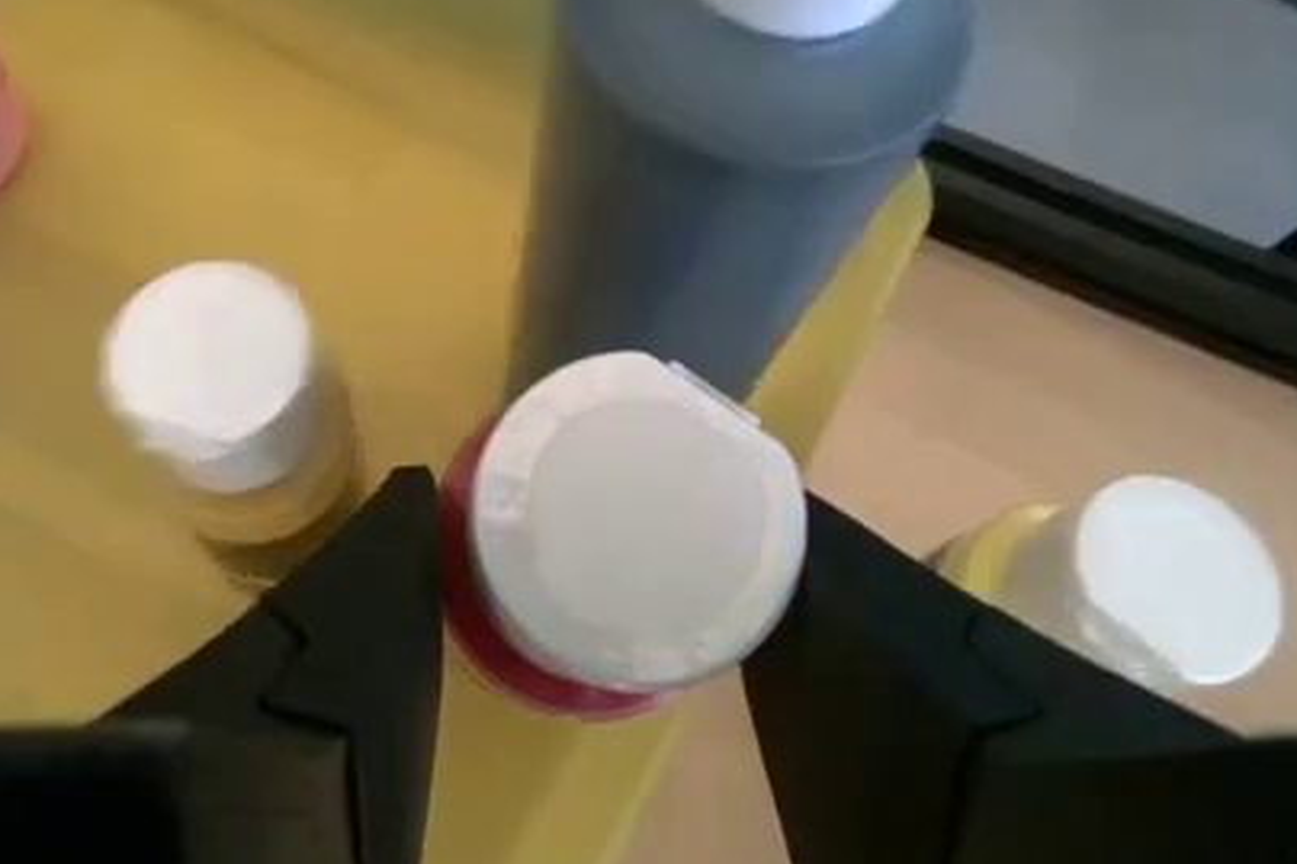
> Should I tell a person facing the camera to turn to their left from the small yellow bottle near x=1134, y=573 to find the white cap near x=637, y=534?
No
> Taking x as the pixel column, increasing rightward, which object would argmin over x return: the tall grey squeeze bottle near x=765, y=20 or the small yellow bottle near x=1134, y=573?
The tall grey squeeze bottle
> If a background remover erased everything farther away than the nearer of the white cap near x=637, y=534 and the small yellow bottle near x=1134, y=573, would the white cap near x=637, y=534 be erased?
No
